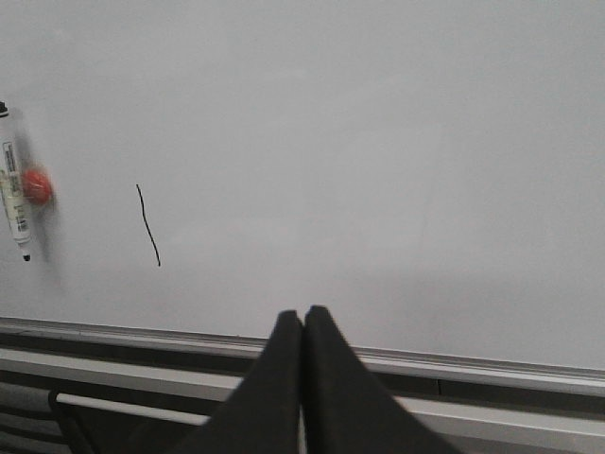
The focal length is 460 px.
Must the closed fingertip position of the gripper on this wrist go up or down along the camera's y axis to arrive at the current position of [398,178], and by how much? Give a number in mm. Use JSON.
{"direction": "up", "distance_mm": 56}

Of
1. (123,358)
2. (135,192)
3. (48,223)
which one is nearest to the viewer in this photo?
(135,192)

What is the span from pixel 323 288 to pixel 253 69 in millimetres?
159

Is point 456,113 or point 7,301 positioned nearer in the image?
point 456,113

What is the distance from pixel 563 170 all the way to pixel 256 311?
0.236 m

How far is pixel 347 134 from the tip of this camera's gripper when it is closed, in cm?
18.8

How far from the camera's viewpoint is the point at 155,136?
0.330 metres

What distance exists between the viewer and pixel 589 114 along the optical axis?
0.240m

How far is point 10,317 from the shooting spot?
48.1 centimetres

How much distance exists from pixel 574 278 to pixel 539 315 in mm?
33

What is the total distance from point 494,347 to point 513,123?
15.1 centimetres

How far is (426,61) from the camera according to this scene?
25.4 centimetres

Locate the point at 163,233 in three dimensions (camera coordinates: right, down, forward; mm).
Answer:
(-113, 13, 365)

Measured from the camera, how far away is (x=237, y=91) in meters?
0.296

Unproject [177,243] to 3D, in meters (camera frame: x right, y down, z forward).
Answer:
(-0.102, 0.021, 0.365)

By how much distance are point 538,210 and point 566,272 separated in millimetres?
44

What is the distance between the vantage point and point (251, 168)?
316 mm

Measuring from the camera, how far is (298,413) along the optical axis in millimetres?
71

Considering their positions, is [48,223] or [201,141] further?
[48,223]

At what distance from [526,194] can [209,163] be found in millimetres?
204

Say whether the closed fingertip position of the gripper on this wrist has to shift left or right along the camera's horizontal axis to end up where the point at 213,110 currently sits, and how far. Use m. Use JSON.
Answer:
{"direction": "left", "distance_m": 0.062}

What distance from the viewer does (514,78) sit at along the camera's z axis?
0.244 meters

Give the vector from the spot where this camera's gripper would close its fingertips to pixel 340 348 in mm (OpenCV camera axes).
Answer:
(6, -6, -27)

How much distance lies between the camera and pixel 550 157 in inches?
9.98

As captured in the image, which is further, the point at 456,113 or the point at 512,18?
the point at 456,113

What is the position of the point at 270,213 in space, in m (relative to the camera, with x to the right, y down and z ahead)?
(-0.025, -0.003, 0.325)

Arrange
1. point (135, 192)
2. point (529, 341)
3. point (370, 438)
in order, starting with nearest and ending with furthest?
point (370, 438) → point (529, 341) → point (135, 192)
